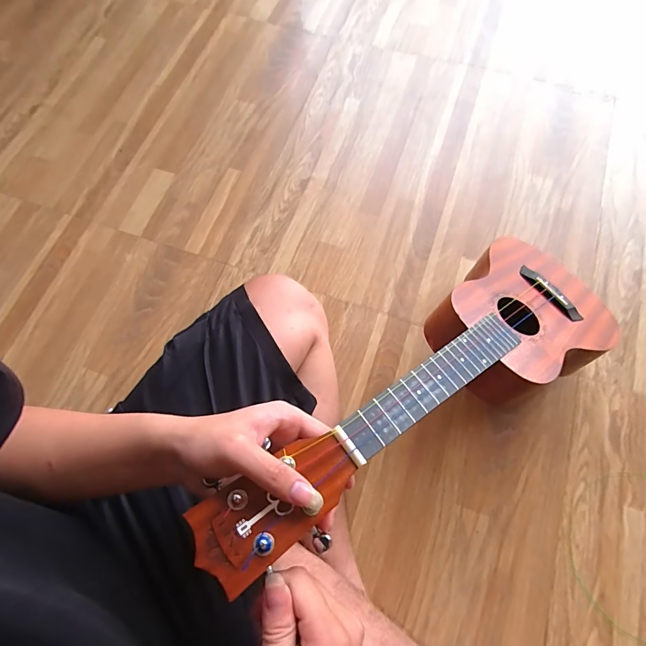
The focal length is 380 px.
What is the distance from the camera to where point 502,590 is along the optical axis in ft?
1.578

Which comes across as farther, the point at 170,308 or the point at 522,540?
the point at 170,308

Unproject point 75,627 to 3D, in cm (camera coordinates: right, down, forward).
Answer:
(-15.4, 19.0, 23.6)

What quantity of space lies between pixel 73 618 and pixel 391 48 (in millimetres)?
1021

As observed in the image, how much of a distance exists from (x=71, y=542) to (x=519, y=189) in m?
0.798

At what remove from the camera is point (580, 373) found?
578 millimetres

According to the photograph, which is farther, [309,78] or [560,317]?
[309,78]

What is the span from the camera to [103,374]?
0.601 metres

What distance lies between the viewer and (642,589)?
1.570ft

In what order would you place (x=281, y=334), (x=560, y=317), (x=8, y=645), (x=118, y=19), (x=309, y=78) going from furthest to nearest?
(x=118, y=19) > (x=309, y=78) > (x=560, y=317) > (x=281, y=334) > (x=8, y=645)

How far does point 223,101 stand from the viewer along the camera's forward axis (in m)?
0.782

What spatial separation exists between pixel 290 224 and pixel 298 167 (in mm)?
125

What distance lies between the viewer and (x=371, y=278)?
64.0cm

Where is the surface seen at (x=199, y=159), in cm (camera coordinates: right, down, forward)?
(-24.0, -31.9, 74.3)

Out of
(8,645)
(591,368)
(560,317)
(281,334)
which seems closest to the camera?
(8,645)

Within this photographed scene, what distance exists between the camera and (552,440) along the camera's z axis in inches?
21.38

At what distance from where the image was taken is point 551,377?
1.360 ft

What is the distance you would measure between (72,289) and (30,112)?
45.4 cm

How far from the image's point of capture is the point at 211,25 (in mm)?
839

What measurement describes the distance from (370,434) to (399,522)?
0.941 ft

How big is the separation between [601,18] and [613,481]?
1.046 meters

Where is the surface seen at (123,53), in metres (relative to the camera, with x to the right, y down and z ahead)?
(-0.442, -0.600, 0.853)

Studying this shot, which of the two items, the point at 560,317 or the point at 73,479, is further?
the point at 560,317
